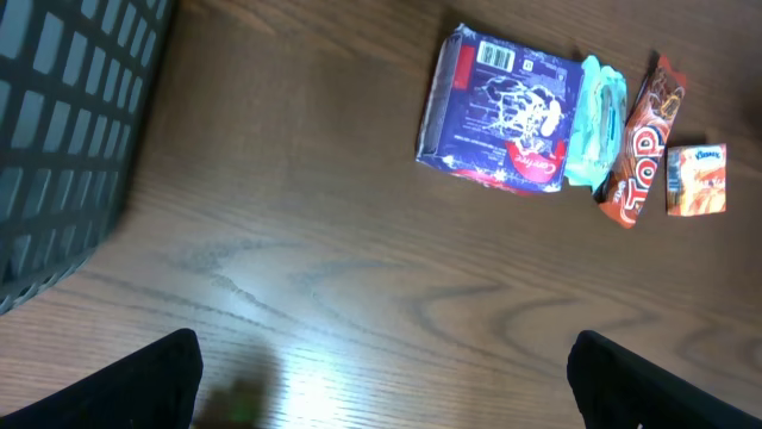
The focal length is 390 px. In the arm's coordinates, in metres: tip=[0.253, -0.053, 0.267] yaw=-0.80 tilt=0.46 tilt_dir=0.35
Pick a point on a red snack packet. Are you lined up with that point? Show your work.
Red snack packet: at (625, 186)
Spot straight below the gripper: (323, 239)
Gap right in the image ≈ 0.313 m
Gap up in the image ≈ 0.055 m
Image right, in the arm's axes = (cos(yaw), sin(yaw)) = (cos(-0.80), sin(-0.80)) = (0.697, -0.717)
Image up, in the arm's axes = (-sin(yaw), cos(yaw)) = (0.717, 0.697)
Move = gap right × image right + gap up × image up = 0.313 × (0.697, -0.717) + 0.055 × (0.717, 0.697) = (0.258, -0.186) m
New position = tip + move = (0.253, -0.053) + (0.258, -0.186) = (0.511, -0.239) m
Length of the move = √(0.258² + (-0.186)²) = 0.318 m
Lined up (within 0.02 m)? 0.318 ≥ 0.02, so no
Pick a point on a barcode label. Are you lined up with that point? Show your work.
Barcode label: at (495, 55)
Spot straight below the gripper: (323, 239)
Gap right in the image ≈ 0.142 m
Gap up in the image ≈ 0.162 m
Image right, in the arm's axes = (cos(yaw), sin(yaw)) = (cos(-0.80), sin(-0.80)) = (0.697, -0.717)
Image up, in the arm's axes = (-sin(yaw), cos(yaw)) = (0.717, 0.697)
Move = gap right × image right + gap up × image up = 0.142 × (0.697, -0.717) + 0.162 × (0.717, 0.697) = (0.215, 0.011) m
New position = tip + move = (0.253, -0.053) + (0.215, 0.011) = (0.468, -0.042) m
Length of the move = √(0.215² + 0.011²) = 0.215 m
Lined up (within 0.02 m)? 0.215 ≥ 0.02, so no
